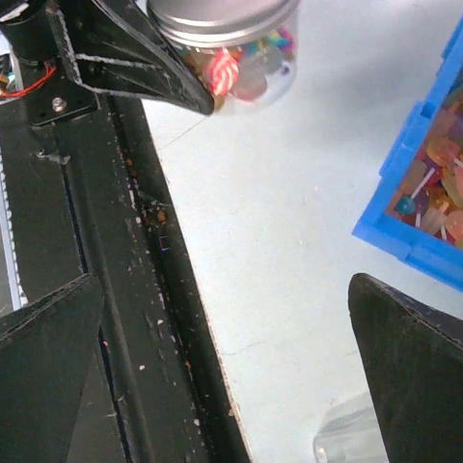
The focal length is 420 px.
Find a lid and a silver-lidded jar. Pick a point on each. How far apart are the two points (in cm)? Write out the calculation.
Lid: pixel (200, 23), depth ≈ 19.5 cm
Silver-lidded jar: pixel (234, 36), depth ≈ 19.9 cm
Difference across the image ≈ 1.7 cm
Depth difference = 19.9 − 19.5 = 0.4 cm
Distance = √(difference across the image² + depth difference²) = √(1.7² + 0.4²) = 1.7 cm
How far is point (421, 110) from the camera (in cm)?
26.9
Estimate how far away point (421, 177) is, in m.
0.33
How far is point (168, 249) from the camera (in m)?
0.38
